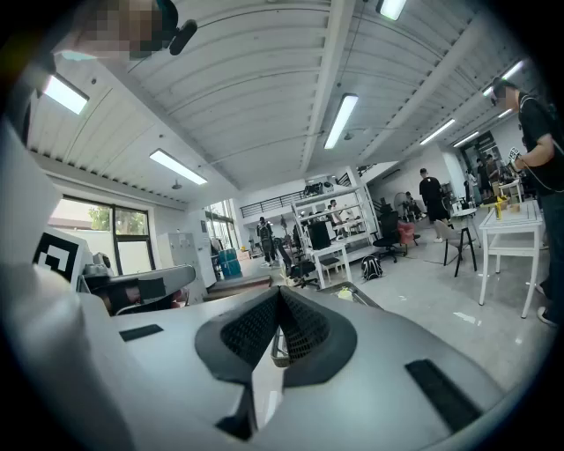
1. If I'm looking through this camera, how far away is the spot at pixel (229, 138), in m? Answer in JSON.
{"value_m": 1.82}
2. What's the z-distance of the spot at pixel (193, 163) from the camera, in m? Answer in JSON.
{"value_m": 2.06}
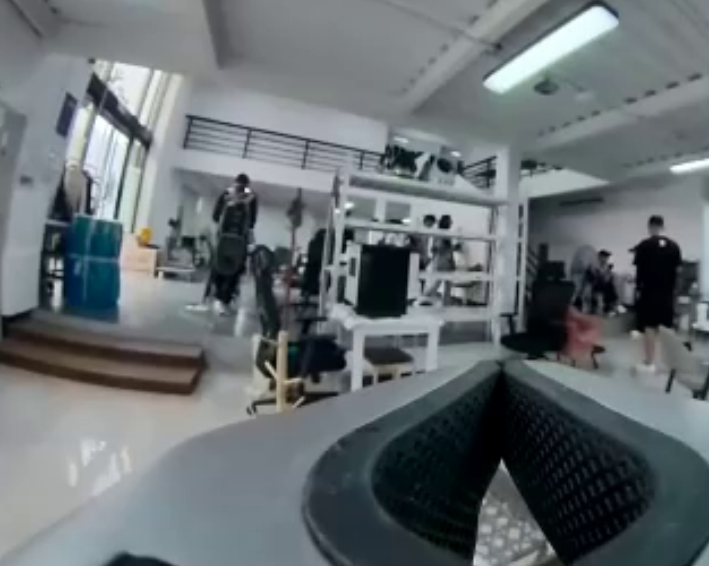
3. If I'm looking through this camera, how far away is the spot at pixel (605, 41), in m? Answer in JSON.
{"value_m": 1.54}
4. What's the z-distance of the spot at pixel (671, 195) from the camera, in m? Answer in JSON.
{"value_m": 3.54}
